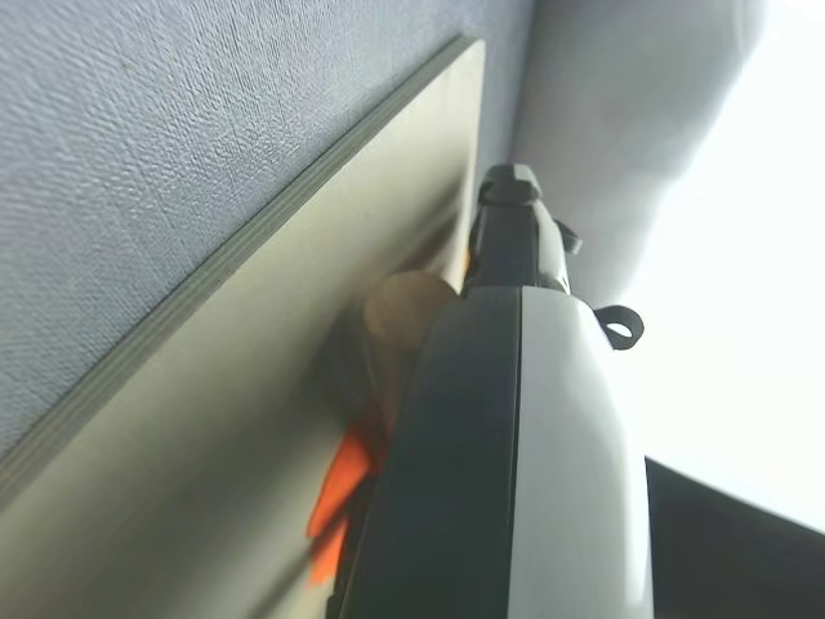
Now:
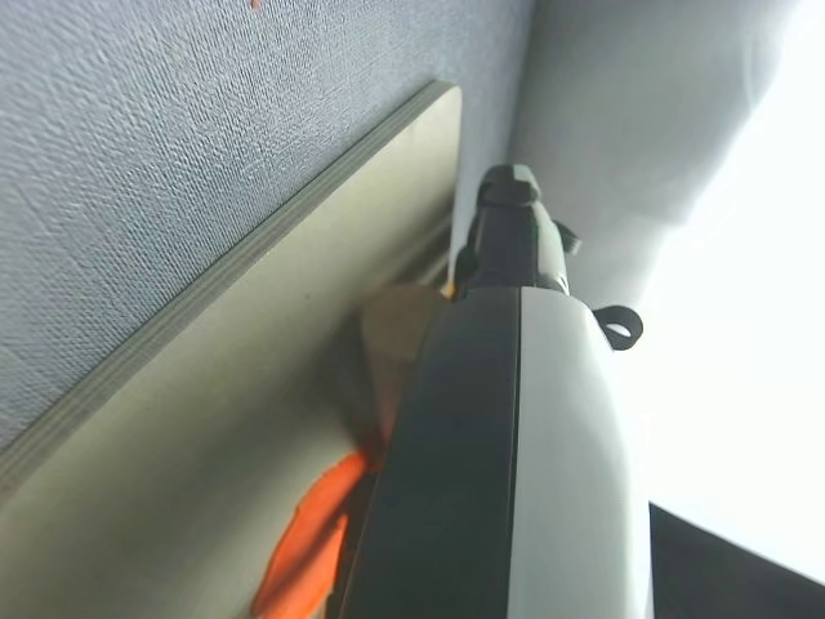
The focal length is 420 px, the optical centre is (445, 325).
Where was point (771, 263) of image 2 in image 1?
[764, 214]
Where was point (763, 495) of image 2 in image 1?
[762, 448]
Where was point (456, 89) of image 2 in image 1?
[481, 43]
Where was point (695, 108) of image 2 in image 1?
[691, 65]
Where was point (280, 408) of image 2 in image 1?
[344, 321]
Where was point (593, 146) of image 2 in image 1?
[596, 107]
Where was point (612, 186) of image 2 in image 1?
[615, 145]
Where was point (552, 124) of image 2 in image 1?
[557, 87]
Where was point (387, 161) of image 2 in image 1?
[429, 103]
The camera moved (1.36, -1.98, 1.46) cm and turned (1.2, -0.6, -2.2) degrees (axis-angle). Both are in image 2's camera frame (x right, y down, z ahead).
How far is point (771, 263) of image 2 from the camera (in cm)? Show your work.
In image 1: (764, 214)
Lens distortion: too large to triangulate
Depth ≈ 22.8 cm
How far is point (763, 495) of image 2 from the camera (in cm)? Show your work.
In image 1: (762, 448)
Lens distortion: too large to triangulate
Depth ≈ 39.1 cm
